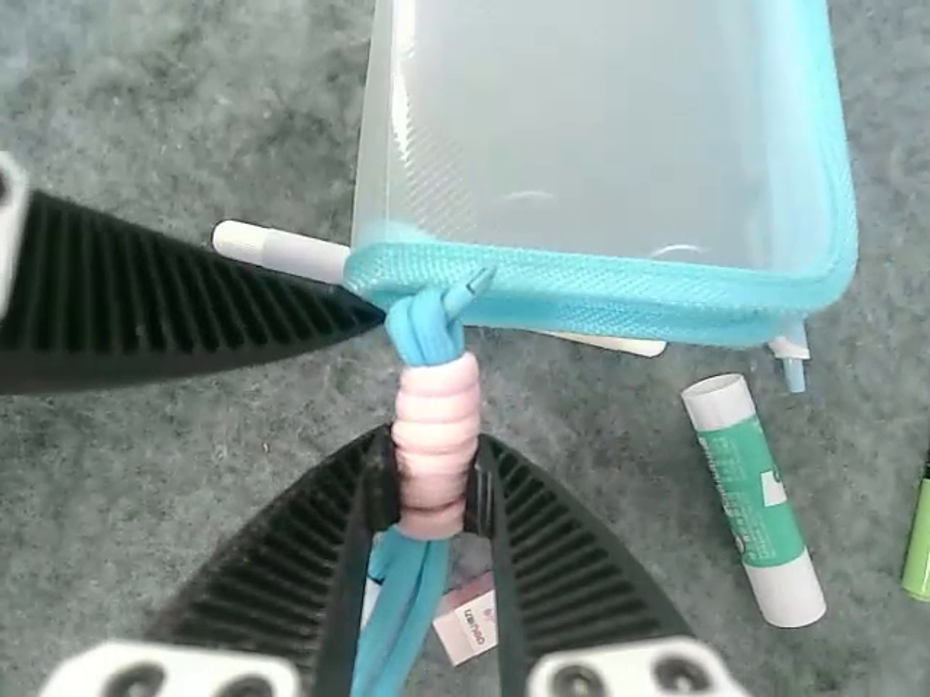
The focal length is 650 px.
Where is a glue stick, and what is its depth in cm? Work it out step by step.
Location: (750, 492)
Endpoints: (725, 514), (785, 492)
Size in pixels = √((785 - 725)² + (514 - 492)²) = 64 px
Actual size ≈ 1.9 cm
Depth = focal length × actual size / size in pixels = 650 × 1.9 / 64 = 19.3 cm
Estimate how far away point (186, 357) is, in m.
0.09
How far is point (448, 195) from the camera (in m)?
0.20
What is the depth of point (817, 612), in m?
0.21
